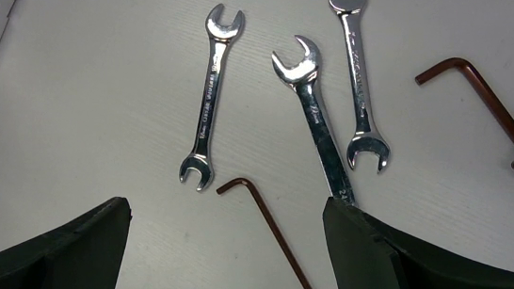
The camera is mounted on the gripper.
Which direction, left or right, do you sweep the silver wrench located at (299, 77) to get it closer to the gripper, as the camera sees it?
left
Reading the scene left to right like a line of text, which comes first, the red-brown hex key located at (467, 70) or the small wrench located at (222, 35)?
the small wrench
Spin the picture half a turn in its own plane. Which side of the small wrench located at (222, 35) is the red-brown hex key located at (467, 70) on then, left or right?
left
